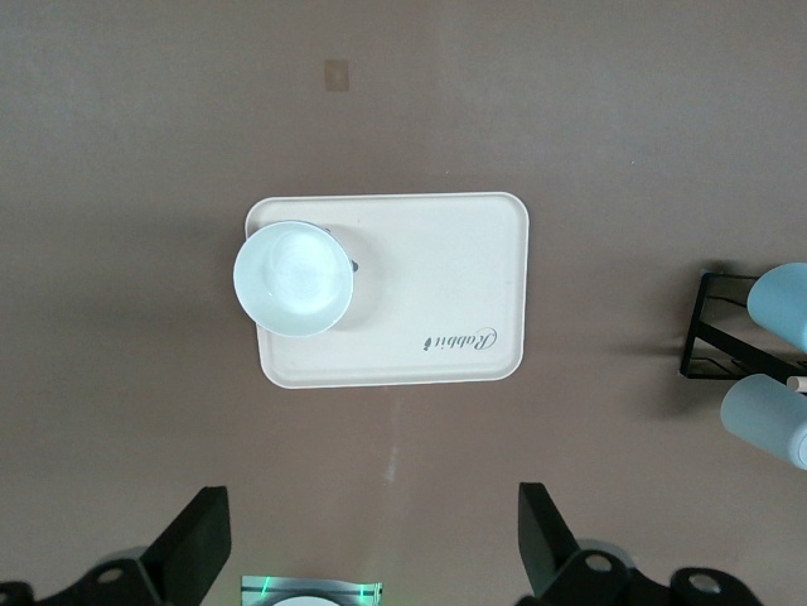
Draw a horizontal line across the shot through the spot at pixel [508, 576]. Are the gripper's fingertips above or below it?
In the shot, the gripper's fingertips are above the spot at pixel [508, 576].

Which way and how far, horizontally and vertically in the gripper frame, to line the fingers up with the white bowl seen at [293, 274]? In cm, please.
The gripper should go 11.4 cm to the left and 6.6 cm up.

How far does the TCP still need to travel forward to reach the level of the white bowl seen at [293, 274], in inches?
Roughly 14.7 in.

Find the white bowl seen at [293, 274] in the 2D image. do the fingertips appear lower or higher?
In the 2D image, the fingertips appear lower than the white bowl seen at [293, 274].

